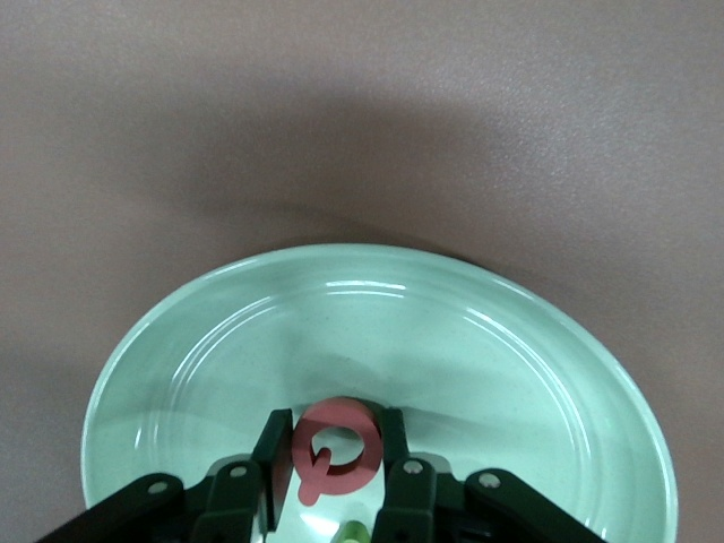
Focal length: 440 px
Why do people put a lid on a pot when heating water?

A lid keeps the heat in, so the water boils sooner.

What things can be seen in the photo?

Pale green plate, reddish letter Q, black gripper fingers, small light green object, brownish-grey surface

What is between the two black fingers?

A reddish letter Q is between the two black fingers.

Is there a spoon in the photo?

No, there is no spoon in view.

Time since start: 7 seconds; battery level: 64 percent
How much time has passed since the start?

7 seconds have passed since the start.

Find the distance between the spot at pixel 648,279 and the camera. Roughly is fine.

5 inches.

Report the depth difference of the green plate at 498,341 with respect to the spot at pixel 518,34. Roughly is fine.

1 inch.

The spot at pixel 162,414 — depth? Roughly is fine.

6 inches.

